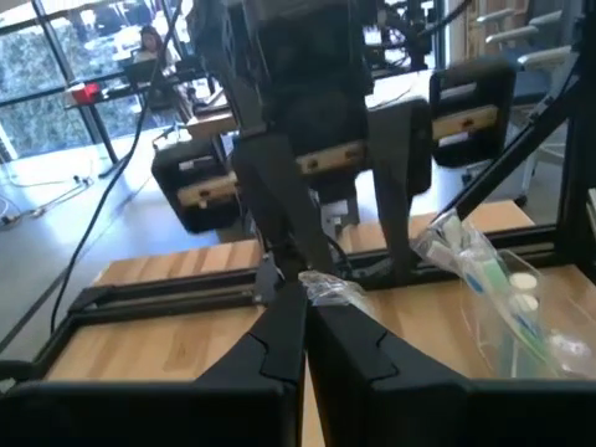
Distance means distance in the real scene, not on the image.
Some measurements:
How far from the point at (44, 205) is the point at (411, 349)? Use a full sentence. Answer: The straight-line distance between the point at (411, 349) and the point at (44, 205) is 174.0 inches.
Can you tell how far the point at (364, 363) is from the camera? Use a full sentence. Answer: The distance from the camera to the point at (364, 363) is 2.5 inches.
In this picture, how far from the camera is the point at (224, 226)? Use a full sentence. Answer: The point at (224, 226) is at a depth of 9.3 inches.
